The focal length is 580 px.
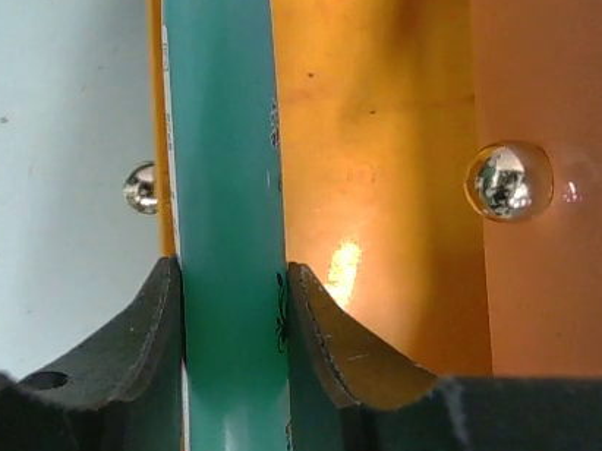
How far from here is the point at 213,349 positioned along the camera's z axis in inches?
5.09

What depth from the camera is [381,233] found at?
10.61 inches

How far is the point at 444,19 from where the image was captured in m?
0.262

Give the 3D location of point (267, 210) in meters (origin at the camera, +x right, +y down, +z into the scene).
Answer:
(-0.008, -0.003, 0.128)

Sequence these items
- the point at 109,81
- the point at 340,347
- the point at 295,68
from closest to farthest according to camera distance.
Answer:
the point at 340,347, the point at 295,68, the point at 109,81

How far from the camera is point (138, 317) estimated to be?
10.1 cm

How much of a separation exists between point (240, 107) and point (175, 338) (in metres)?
0.054

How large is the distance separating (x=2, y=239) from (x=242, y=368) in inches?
11.34

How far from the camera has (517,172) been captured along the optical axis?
155 mm

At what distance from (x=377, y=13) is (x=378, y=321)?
0.141 m

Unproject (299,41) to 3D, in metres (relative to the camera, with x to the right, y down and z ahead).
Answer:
(-0.001, -0.083, 0.257)

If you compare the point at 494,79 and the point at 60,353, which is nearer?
the point at 494,79

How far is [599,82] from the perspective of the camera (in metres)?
0.134

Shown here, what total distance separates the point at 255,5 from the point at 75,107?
264 millimetres

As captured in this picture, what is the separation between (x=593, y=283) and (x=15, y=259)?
0.332 metres

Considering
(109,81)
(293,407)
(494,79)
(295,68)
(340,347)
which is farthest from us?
(109,81)

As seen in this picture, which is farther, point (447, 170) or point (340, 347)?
point (447, 170)

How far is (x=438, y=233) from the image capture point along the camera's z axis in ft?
0.890

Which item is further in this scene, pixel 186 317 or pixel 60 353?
pixel 60 353

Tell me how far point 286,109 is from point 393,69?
0.170 ft

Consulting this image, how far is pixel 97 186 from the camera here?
1.166ft

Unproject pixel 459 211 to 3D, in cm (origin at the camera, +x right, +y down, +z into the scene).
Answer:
(7.2, -0.7, 27.1)

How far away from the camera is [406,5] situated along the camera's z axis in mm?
260
